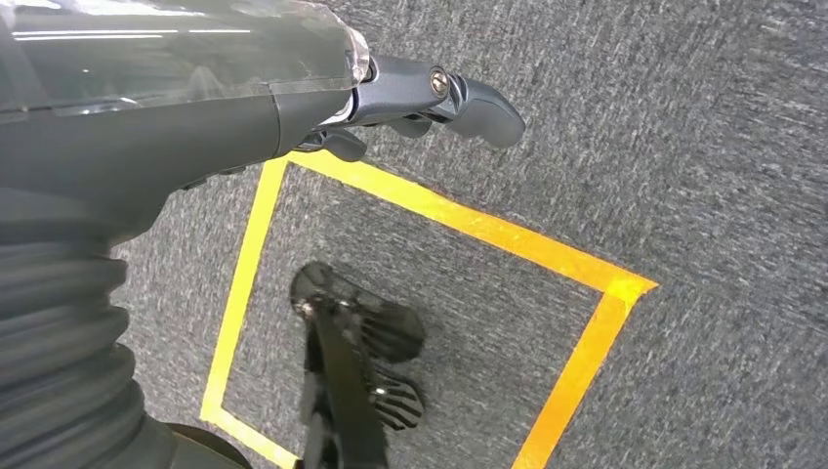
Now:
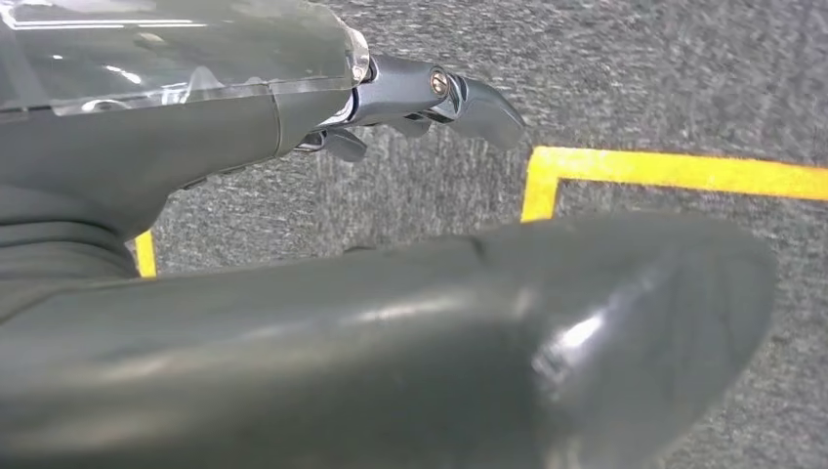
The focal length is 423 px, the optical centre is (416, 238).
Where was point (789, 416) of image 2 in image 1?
out of view
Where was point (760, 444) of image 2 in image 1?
out of view
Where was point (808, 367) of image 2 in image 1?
out of view
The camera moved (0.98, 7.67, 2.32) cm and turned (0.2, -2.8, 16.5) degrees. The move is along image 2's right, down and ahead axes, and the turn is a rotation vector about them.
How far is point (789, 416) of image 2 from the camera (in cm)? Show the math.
Same point in image 1: out of view, so can't triangulate
Depth by eye ≈ 39.0 cm
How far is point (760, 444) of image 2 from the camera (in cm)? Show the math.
Same point in image 1: out of view, so can't triangulate
Depth by eye ≈ 40.5 cm
